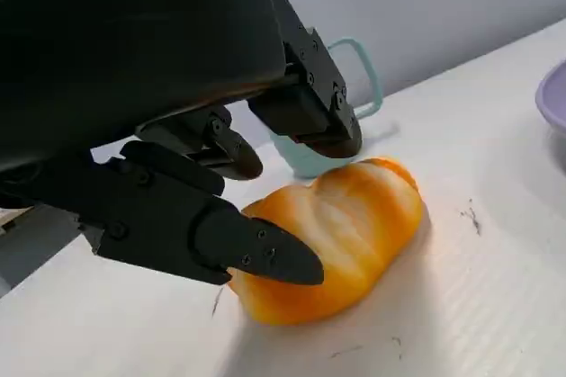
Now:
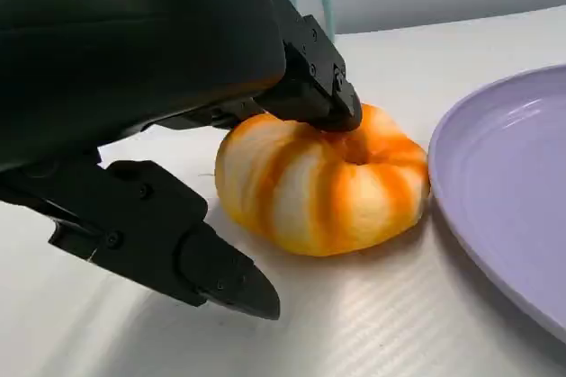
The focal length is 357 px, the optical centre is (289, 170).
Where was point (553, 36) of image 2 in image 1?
out of view
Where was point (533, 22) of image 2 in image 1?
[554, 31]
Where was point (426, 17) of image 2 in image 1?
[447, 64]
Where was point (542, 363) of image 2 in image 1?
out of view
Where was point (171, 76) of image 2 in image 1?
on the gripper
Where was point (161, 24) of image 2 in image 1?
on the gripper
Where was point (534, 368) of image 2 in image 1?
out of view
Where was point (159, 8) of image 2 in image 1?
on the gripper
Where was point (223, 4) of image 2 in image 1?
on the gripper
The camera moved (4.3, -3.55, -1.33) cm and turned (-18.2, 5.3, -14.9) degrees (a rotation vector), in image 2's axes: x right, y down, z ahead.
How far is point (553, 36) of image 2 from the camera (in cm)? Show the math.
Match in image 1: out of view, so can't triangulate
Depth by eye ≈ 31.3 cm
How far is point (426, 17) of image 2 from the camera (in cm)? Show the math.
Match in image 1: (447, 64)
Lens distortion: small
With the camera's turn undone = (447, 64) rotated by (18.2, -5.3, 14.9) degrees = (467, -20)
Shift in x = 467 - 426 = 41 px
Pixels from centre = 467 - 289 = 178 px
Depth = (focal length · move right - pixels from centre · move ahead) / shift = (357 · 4.3 - 178 · (-1.33)) / 41 = (1535.1 - (-236.74)) / 41 = 1771.84 / 41 = 43.2 cm
